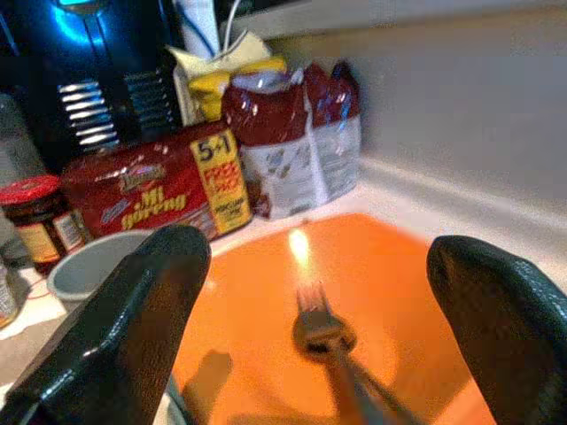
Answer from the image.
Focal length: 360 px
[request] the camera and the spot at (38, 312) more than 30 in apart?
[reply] No
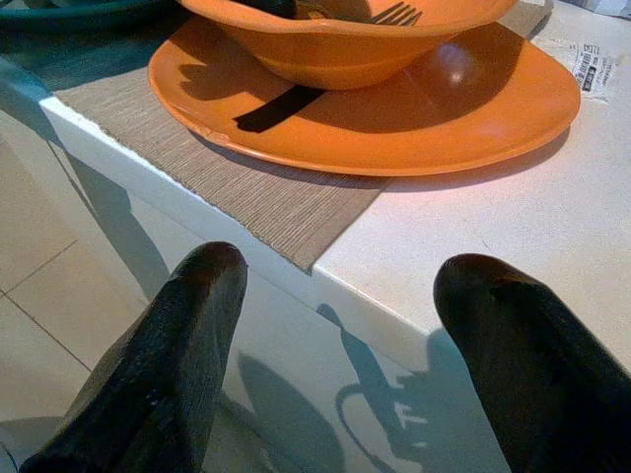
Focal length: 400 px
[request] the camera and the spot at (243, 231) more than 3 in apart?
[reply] Yes
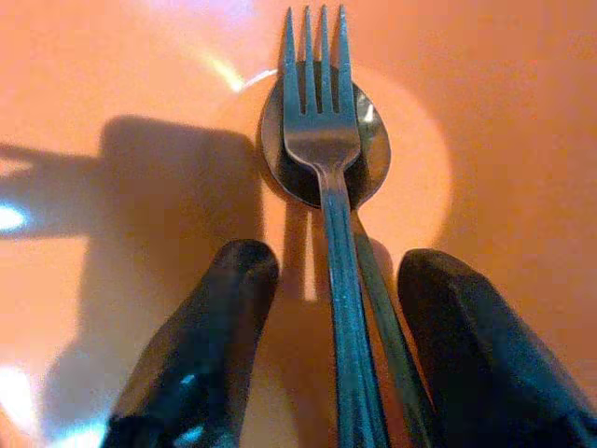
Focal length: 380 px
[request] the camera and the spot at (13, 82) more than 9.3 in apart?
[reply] No
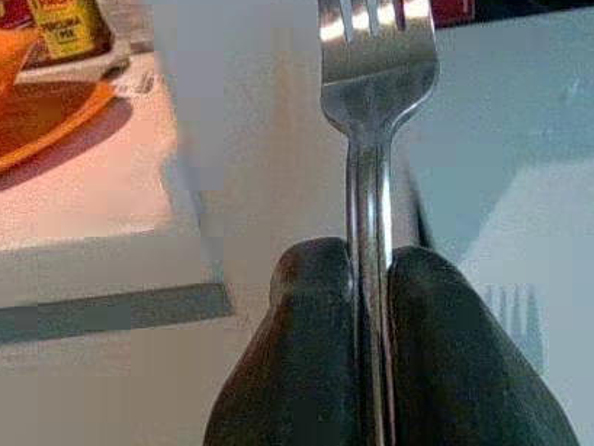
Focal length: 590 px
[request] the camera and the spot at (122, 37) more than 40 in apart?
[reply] No
